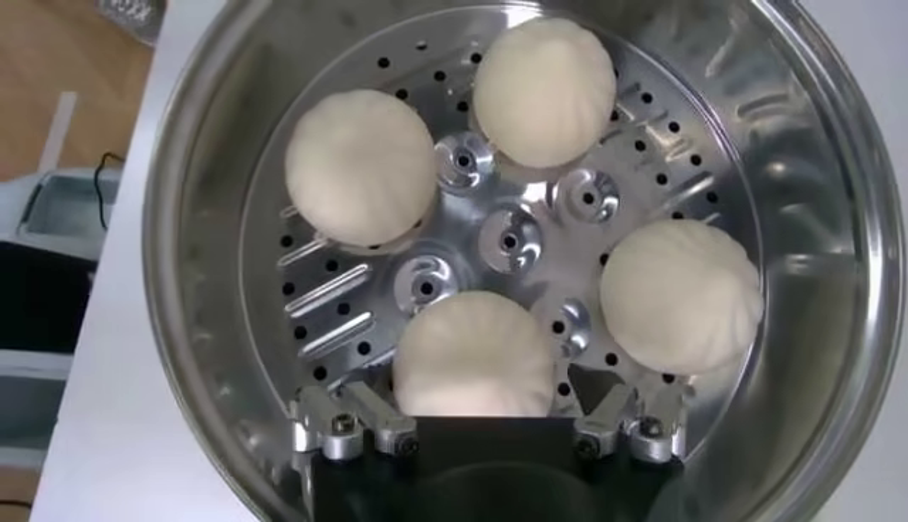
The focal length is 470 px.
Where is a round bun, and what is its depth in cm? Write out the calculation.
Position in the image: (361, 151)
Endpoints: (356, 91), (365, 245)
Size in pixels = √((365 − 356)² + (245 − 91)²) = 154 px
Actual size ≈ 7.5 cm
Depth = focal length × actual size ÷ size in pixels = 470 × 7.5 ÷ 154 = 22.9 cm
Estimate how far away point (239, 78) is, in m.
0.206
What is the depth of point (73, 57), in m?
1.233
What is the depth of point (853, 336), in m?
0.173
